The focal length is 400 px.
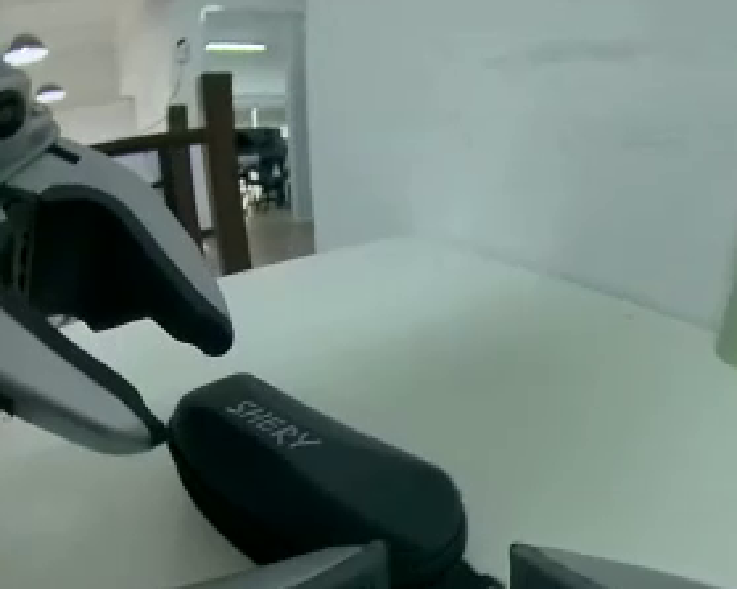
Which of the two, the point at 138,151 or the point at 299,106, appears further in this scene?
the point at 299,106

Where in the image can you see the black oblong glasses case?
(315, 474)

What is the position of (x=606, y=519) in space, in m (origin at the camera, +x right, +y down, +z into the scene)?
(0.122, 0.117, 0.163)

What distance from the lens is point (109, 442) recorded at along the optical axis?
11.7cm

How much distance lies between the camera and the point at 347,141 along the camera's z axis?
2.806 feet

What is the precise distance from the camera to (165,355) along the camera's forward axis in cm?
38.3

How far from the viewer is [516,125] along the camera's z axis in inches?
19.45

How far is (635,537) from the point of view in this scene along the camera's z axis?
0.15 m

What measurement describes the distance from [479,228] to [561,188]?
0.506ft

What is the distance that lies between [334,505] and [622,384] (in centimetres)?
25.0

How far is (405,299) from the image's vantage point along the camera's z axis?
0.45 meters

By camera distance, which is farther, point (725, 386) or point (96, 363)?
point (725, 386)

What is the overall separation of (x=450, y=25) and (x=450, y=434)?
0.59 m

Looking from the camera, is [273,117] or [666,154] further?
[273,117]

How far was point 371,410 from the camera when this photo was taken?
0.907ft

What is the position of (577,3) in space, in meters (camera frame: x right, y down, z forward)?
(0.222, -0.351, 0.381)

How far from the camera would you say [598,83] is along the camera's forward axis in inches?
15.18

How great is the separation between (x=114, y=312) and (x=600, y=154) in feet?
1.55
